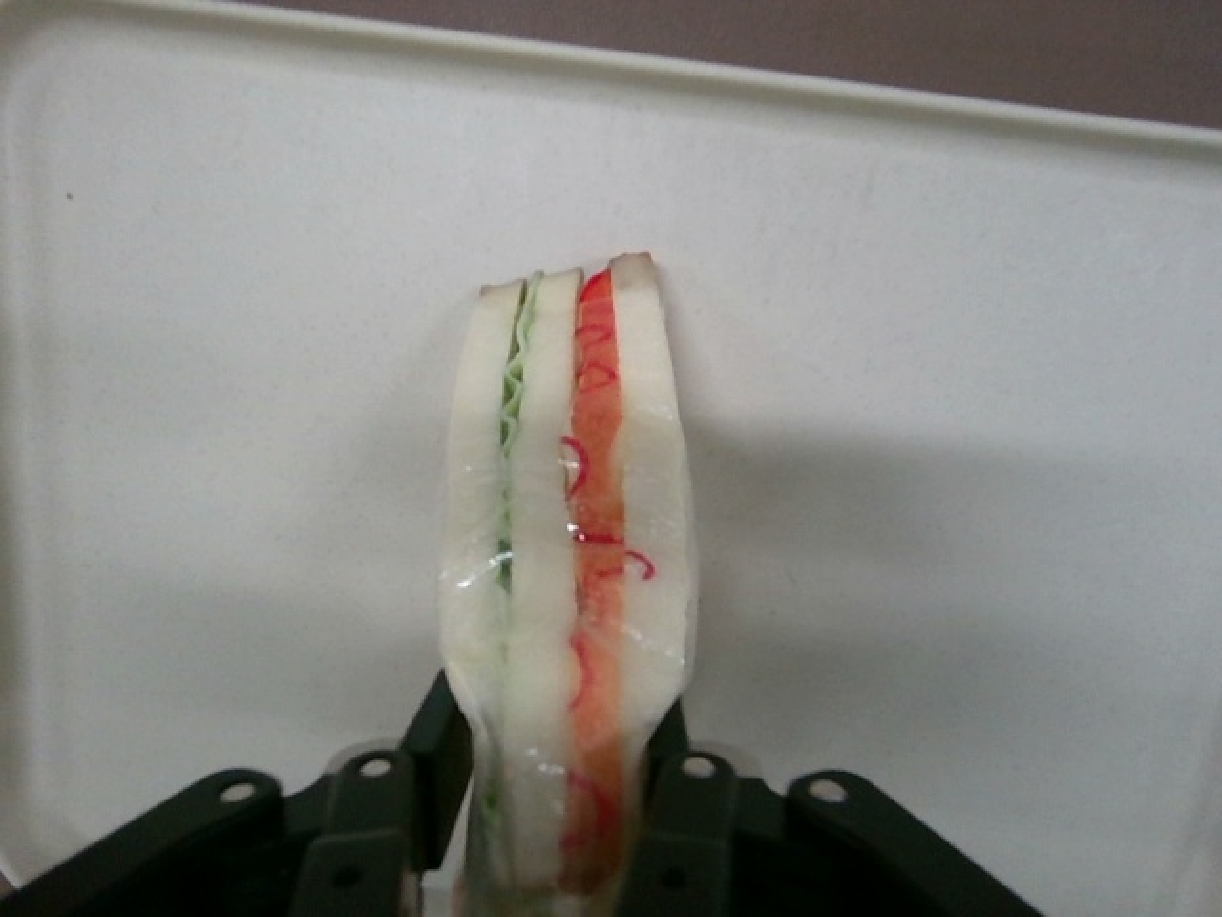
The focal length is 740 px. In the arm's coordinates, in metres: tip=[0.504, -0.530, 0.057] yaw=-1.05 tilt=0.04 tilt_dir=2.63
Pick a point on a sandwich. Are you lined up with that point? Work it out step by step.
Sandwich: pixel (568, 575)
Where the gripper would land: (561, 705)
Error right in the image ≈ 0.004 m
Error up in the image ≈ 0.038 m
Image right, in the arm's axes = (cos(yaw), sin(yaw)) = (cos(-1.05), sin(-1.05)) = (0.498, -0.867)
Image up, in the arm's axes = (-sin(yaw), cos(yaw)) = (0.867, 0.498)
Move = error right · image right + error up · image up = 0.004 · (0.498, -0.867) + 0.038 · (0.867, 0.498) = (0.035, 0.015) m
New position = tip + move = (0.504, -0.530) + (0.035, 0.015) = (0.539, -0.515) m
Distance to move = √(0.035² + 0.015²) = 0.038 m
Lined up (within 0.02 m)? 0.038 ≥ 0.02, so no
